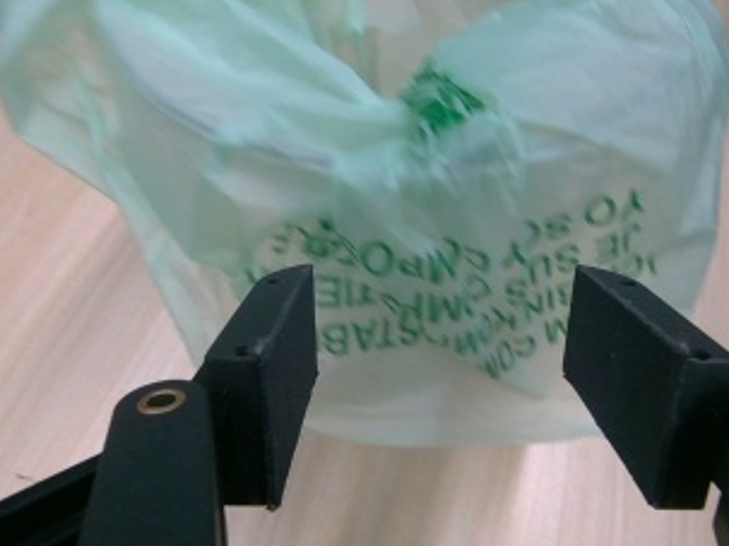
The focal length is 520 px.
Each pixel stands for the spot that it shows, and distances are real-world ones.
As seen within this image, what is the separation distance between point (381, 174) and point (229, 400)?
0.06 meters

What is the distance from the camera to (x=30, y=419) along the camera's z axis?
0.25m

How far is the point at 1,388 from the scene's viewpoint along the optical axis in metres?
0.26

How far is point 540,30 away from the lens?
0.11m

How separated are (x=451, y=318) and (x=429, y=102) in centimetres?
6.3

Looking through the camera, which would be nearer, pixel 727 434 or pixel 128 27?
pixel 727 434

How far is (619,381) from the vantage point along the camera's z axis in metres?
0.08

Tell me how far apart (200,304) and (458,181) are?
0.301 ft

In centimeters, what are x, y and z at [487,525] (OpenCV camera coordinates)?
(5.1, 10.5, 21.5)

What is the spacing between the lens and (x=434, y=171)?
0.398 feet

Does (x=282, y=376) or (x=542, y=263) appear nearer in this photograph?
(x=282, y=376)

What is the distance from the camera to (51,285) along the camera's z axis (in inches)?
11.26

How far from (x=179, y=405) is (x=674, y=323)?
72 mm

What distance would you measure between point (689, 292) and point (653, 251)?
0.03m

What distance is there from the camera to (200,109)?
0.11 m

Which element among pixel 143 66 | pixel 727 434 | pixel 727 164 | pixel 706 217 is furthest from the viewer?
pixel 727 164

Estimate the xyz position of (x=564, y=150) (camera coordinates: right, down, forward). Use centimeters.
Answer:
(4.8, -2.9, 12.1)

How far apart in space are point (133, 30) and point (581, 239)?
0.382 feet

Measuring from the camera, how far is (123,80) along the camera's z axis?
0.12 m

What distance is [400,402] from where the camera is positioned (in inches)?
6.73

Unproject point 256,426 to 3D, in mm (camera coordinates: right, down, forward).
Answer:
(-15, 21, 73)

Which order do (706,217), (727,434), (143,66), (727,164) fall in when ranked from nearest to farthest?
(727,434), (143,66), (706,217), (727,164)
